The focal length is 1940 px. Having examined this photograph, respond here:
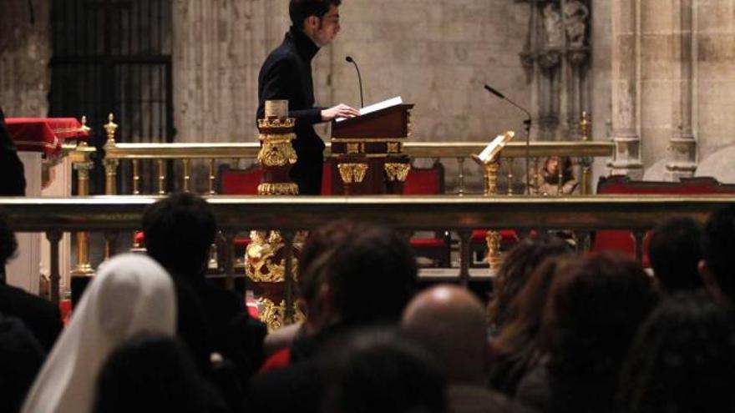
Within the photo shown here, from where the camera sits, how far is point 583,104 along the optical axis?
818 inches

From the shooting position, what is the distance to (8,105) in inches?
891

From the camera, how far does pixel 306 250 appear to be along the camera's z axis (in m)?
6.05

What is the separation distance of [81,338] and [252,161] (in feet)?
48.8

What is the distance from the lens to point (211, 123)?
21188mm

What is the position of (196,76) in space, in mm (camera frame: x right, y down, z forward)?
(-1893, -1444, 21500)

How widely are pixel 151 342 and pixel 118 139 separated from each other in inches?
729

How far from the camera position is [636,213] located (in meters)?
8.30

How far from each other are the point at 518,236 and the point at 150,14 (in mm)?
14920

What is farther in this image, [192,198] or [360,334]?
[192,198]

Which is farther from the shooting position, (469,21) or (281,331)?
(469,21)

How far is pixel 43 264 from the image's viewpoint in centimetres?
1217

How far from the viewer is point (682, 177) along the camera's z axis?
1538 cm

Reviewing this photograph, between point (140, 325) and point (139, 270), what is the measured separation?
0.47 feet

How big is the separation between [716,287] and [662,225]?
0.57m

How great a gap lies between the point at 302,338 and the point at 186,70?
1653 centimetres

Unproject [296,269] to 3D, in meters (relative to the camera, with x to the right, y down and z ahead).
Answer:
(-0.34, 0.31, 9.45)

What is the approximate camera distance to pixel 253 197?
27.7 feet

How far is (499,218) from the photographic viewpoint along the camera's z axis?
8.35 m

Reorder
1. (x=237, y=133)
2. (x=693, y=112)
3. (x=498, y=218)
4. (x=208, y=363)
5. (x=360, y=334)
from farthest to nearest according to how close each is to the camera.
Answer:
(x=237, y=133)
(x=693, y=112)
(x=498, y=218)
(x=208, y=363)
(x=360, y=334)

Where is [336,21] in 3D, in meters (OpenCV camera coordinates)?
(-0.17, -0.99, 10.34)

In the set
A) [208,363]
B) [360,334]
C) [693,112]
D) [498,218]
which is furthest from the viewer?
[693,112]

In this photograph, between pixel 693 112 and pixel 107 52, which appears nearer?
pixel 693 112
